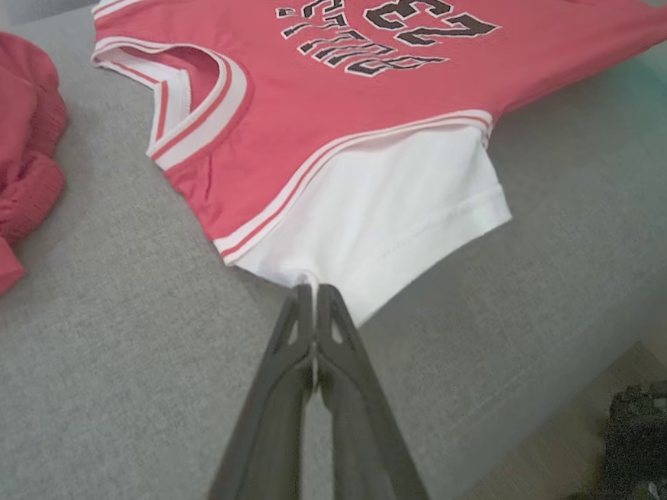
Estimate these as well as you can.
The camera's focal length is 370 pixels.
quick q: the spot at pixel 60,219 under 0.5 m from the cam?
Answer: yes
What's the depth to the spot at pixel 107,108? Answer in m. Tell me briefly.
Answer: That's 0.243 m.
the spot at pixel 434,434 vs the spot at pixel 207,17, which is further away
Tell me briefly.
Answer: the spot at pixel 207,17
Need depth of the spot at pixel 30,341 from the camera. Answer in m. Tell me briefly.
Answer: The camera is 0.163 m from the spot at pixel 30,341.
